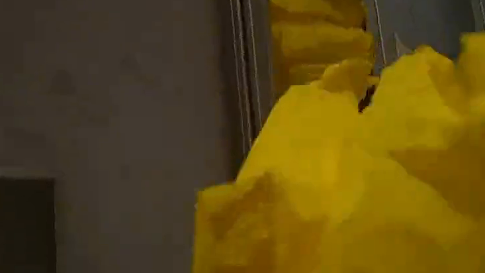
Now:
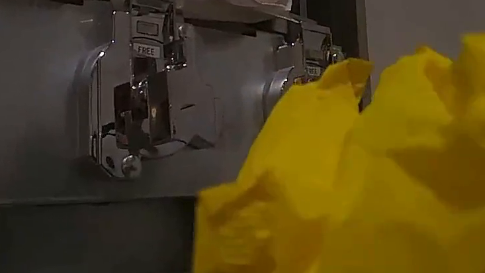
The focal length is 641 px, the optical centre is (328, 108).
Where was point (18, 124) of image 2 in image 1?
out of view
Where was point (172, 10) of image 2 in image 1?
hidden
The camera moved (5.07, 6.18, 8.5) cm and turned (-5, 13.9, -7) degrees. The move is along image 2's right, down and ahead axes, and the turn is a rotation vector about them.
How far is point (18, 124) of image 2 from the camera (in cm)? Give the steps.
Match in image 1: out of view, so can't triangulate
Depth ≈ 28.5 cm
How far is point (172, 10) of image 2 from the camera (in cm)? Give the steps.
Match in image 1: hidden, so can't triangulate
Depth ≈ 34.1 cm
